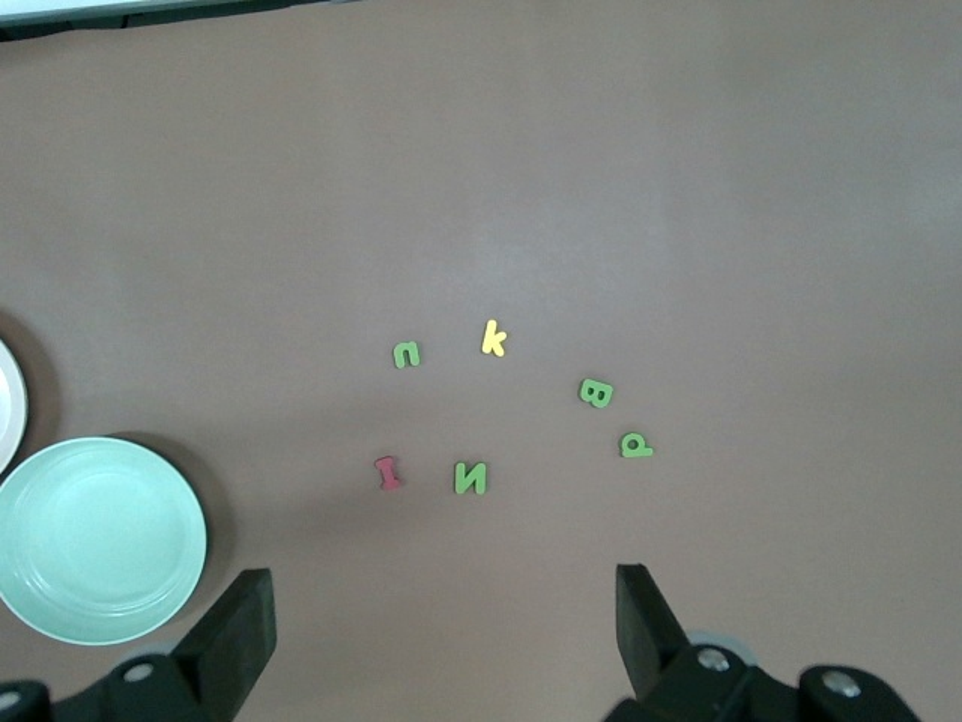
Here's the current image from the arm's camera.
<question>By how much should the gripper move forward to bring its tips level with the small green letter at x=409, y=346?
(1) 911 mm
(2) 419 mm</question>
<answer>(2) 419 mm</answer>
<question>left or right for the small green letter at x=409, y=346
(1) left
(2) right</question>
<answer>(1) left</answer>
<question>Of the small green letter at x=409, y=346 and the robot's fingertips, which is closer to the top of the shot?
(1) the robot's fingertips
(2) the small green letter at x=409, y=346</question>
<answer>(2) the small green letter at x=409, y=346</answer>
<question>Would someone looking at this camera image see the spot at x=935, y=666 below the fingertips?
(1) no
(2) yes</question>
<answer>(2) yes</answer>
